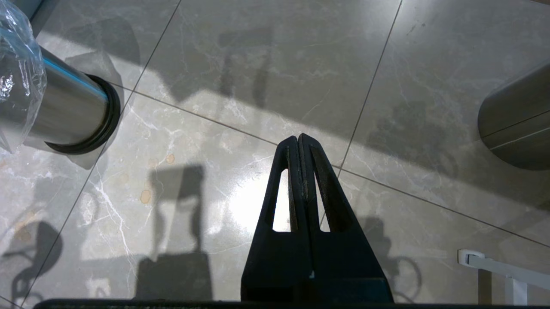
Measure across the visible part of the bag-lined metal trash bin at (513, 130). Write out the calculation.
Actual size: about 19.3 cm
Endpoints: (513, 78), (513, 165)
Size in the image = 165 - 78 = 87 px
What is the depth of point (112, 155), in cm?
71.9
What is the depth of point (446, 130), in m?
0.659
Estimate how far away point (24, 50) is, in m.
0.486
